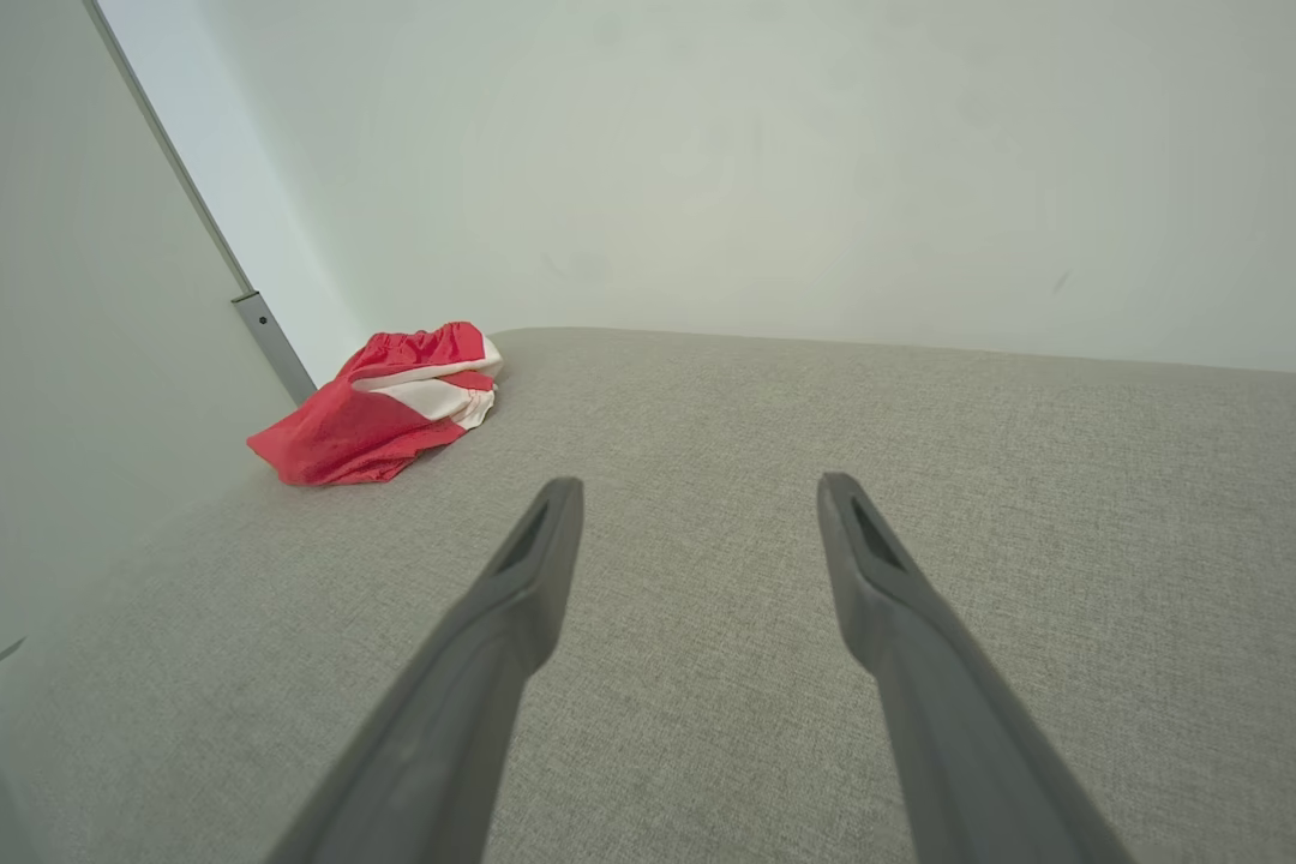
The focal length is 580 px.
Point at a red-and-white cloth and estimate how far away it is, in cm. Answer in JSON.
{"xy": [408, 397], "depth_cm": 37.4}
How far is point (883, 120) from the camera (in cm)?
47.8
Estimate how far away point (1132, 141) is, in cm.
40.6
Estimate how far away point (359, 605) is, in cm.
28.3
